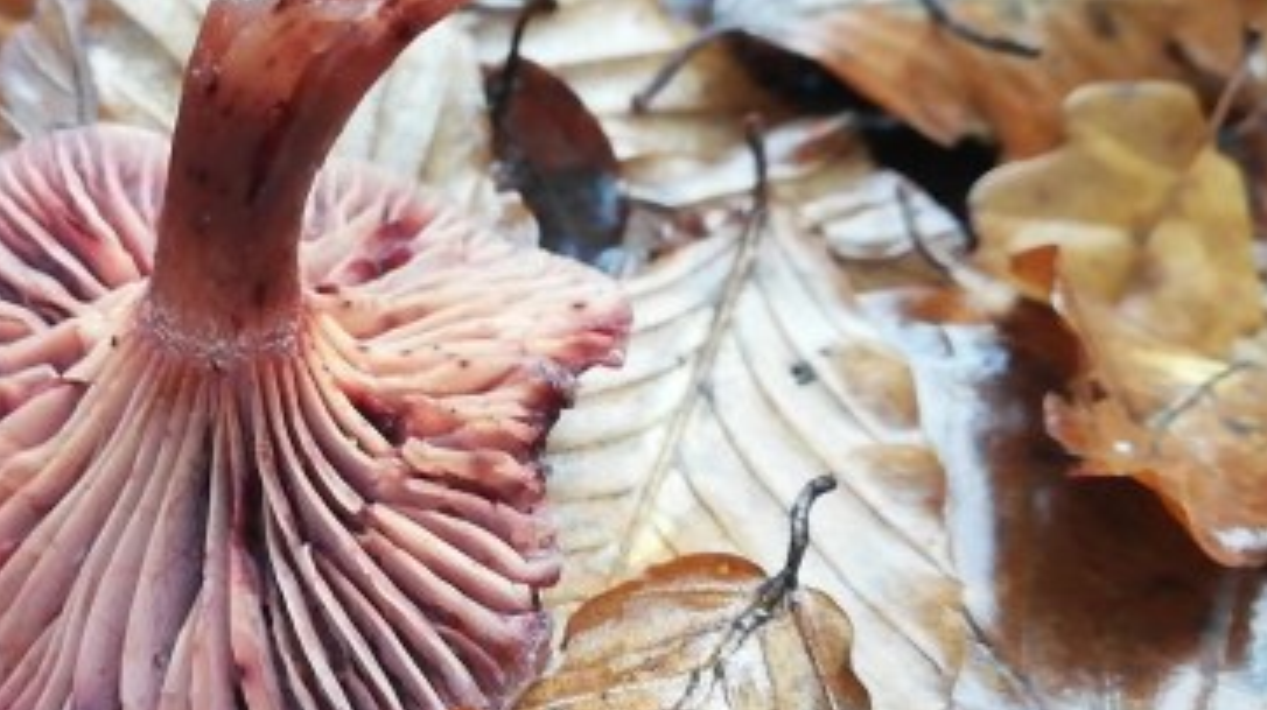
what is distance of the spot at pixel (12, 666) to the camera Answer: It's roughly 0.193 m from the lens.
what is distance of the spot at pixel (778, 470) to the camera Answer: It's roughly 0.211 m from the lens.
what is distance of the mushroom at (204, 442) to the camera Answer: It's roughly 0.194 m from the lens.
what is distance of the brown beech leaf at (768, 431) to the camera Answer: It's roughly 0.213 m from the lens.
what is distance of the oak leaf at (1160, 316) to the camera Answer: It's roughly 0.236 m from the lens.
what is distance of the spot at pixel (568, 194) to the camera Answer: It's roughly 0.234 m from the lens.
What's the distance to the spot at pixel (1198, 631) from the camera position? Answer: About 0.208 m from the camera.
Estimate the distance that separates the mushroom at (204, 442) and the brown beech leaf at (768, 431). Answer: Approximately 0.047 m.
